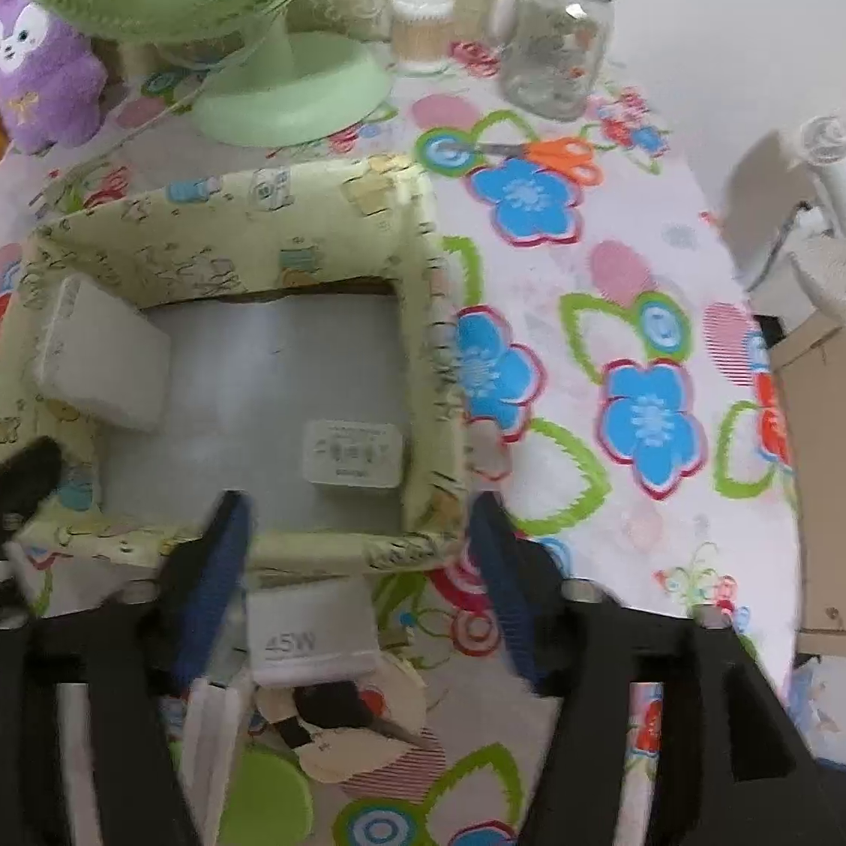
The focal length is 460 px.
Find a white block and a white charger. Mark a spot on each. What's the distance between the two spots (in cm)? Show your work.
White block: at (102, 358), depth ≈ 19.6 cm
White charger: at (355, 451), depth ≈ 18.6 cm
Gap across the image ≈ 12.7 cm
Depth gap = 19.6 − 18.6 = 1.0 cm
Distance = √(gap across the image² + depth gap²) = √(12.7² + 1.0²) = 12.7 cm
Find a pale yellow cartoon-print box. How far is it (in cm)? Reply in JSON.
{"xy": [241, 200], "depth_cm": 18.7}
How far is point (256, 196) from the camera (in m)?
0.19
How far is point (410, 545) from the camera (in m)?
0.13
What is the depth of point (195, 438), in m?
0.24
